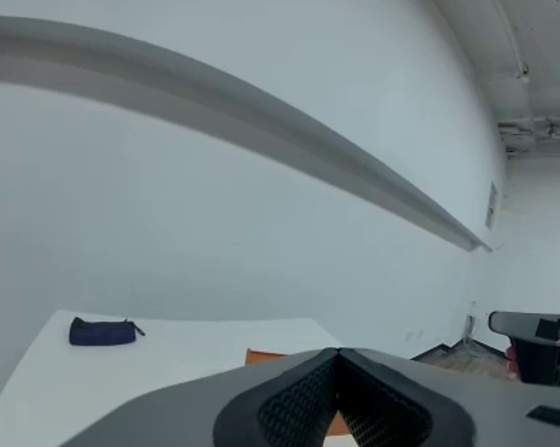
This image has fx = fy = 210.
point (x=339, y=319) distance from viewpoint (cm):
111
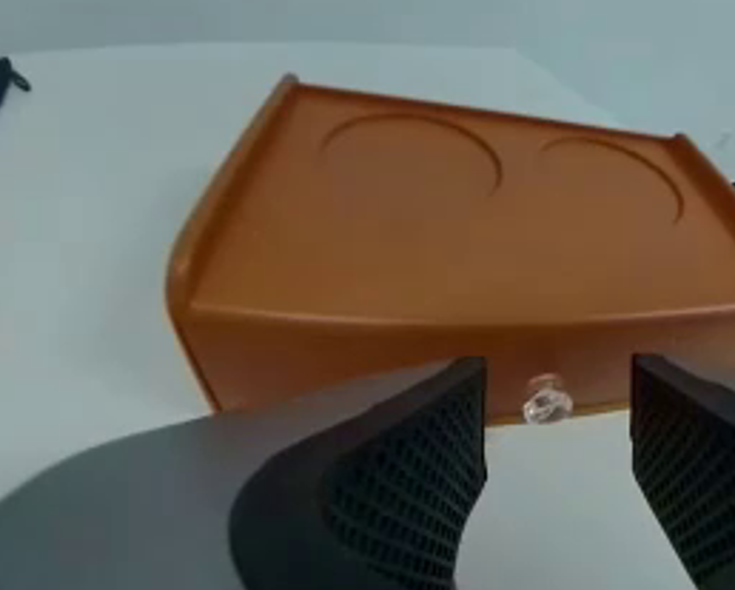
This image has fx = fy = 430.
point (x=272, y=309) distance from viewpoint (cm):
14
